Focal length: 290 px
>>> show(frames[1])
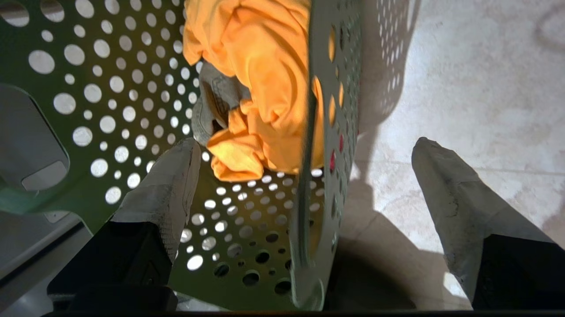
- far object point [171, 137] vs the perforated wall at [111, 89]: Point [171, 137].
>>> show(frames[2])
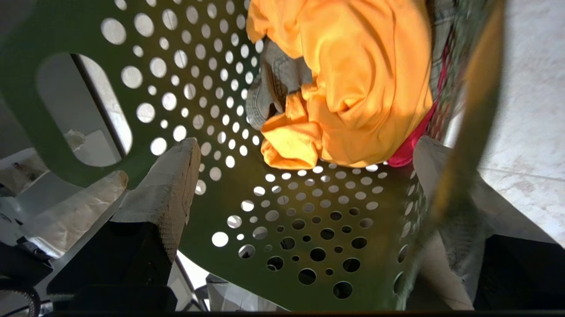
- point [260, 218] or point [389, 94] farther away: Point [260, 218].
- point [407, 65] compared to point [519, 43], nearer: Point [407, 65].
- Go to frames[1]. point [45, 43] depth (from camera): 28 centimetres.
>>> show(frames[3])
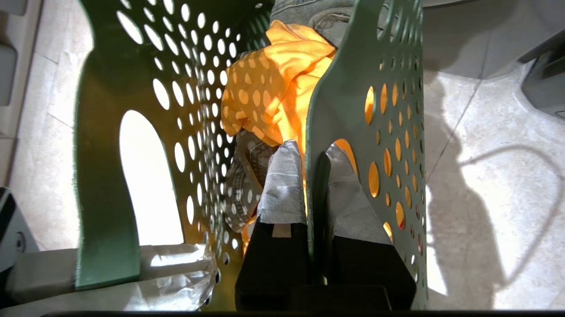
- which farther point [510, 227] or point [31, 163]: Point [31, 163].
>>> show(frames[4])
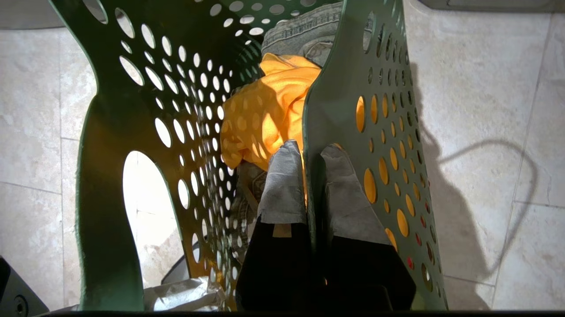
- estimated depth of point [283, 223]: 9 centimetres.
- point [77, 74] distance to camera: 108 centimetres.
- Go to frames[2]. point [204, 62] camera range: 35 centimetres.
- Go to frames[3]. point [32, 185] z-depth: 123 centimetres.
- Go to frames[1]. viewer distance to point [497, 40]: 36 centimetres.
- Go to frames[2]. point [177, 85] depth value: 32 centimetres.
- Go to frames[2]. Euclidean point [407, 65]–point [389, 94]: 3 centimetres.
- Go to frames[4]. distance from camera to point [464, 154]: 66 centimetres.
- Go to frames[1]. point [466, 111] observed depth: 42 centimetres.
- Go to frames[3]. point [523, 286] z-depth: 64 centimetres.
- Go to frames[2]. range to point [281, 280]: 31 centimetres.
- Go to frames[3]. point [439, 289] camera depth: 70 centimetres.
